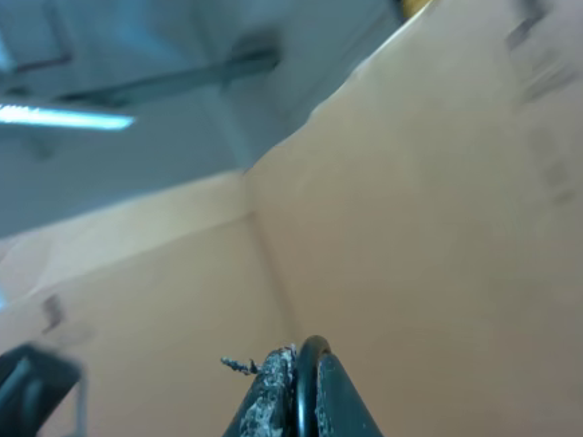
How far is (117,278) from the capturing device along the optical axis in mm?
1137

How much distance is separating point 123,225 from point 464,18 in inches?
39.29

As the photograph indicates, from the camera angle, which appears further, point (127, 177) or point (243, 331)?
point (127, 177)

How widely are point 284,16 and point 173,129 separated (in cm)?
140.7

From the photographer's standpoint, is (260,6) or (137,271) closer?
(137,271)

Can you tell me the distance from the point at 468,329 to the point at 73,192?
367.9cm

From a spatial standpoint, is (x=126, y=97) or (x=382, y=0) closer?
(x=382, y=0)

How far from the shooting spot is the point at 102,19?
3427mm

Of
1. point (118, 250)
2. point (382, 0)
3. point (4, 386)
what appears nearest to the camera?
point (4, 386)

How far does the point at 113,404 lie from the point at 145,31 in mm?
3322

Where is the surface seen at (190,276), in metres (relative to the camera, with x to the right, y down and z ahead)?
(-0.273, 0.159, 1.209)

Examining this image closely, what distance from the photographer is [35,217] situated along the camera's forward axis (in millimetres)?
3477

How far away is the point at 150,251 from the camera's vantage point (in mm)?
1185

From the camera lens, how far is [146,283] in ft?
3.811

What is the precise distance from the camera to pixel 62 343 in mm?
1056

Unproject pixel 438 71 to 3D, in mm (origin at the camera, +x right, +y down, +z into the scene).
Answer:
(163, -162, 468)

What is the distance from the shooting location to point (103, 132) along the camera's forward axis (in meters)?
3.794

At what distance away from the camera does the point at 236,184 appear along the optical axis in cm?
132.5

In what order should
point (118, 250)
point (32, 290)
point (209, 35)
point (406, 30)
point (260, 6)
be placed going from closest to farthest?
point (406, 30), point (32, 290), point (118, 250), point (260, 6), point (209, 35)

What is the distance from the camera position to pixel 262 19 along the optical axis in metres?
3.483

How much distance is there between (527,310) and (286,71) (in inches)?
143.89

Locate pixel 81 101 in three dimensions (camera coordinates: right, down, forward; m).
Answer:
(-1.706, -0.954, 3.600)

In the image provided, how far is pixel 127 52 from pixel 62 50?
485 mm
